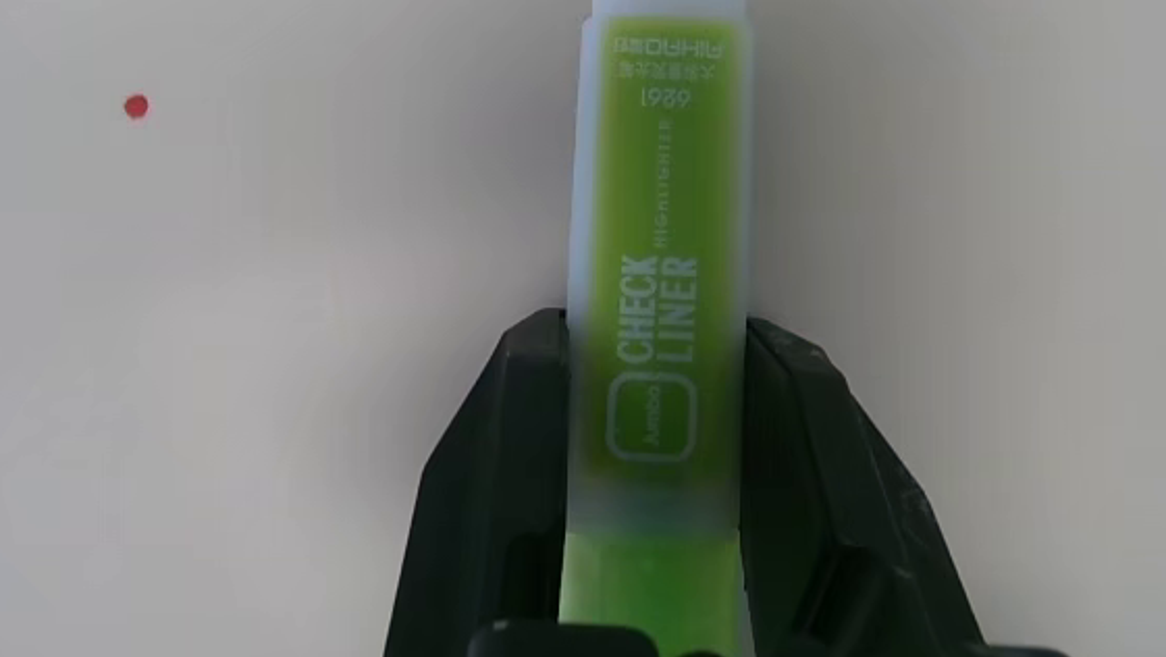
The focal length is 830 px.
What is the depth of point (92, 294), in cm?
13.8
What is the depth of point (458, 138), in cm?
12.8
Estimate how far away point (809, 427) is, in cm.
9.0
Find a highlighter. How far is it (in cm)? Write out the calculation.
Pixel: (659, 231)
Endpoints: (569, 321), (743, 325)
Apparent size = √((743 − 569)² + (325 − 321)²) = 174 px
Actual size ≈ 2.2 cm
Distance = focal length × actual size ÷ apparent size = 830 × 2.2 ÷ 174 = 10.5 cm
